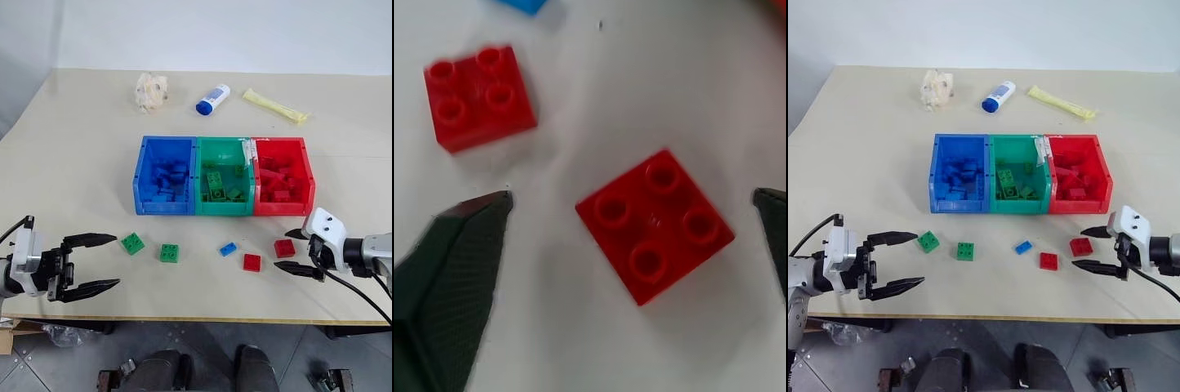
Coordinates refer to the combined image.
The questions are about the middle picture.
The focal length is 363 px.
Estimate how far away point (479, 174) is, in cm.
13.5
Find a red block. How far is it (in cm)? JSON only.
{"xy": [654, 224], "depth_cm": 10.5}
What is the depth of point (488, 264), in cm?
8.5
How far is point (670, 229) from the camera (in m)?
0.104
